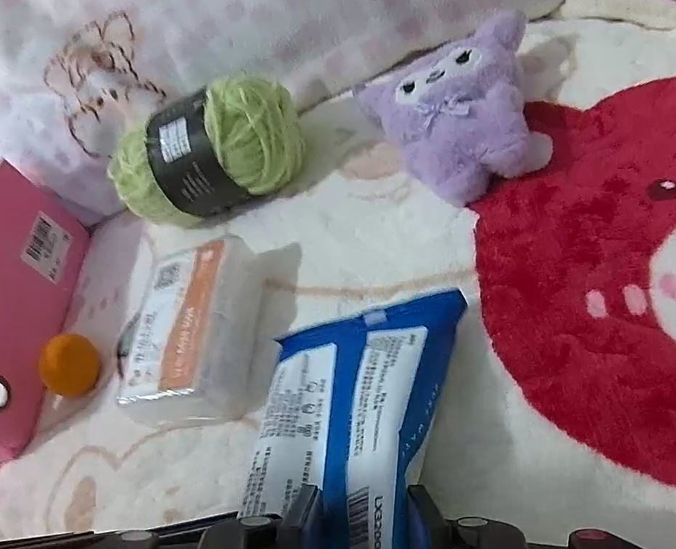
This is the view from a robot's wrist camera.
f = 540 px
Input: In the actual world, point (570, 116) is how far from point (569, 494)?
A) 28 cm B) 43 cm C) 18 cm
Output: C)
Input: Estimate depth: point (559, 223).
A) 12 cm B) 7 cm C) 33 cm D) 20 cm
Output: D)
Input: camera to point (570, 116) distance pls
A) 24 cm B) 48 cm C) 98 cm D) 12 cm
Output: A)
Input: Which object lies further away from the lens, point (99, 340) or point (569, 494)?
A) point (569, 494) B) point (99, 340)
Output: B)
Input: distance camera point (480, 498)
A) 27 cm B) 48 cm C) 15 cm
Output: C)
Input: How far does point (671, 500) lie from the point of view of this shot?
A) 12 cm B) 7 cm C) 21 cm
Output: A)
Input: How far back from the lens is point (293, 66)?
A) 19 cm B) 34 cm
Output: B)
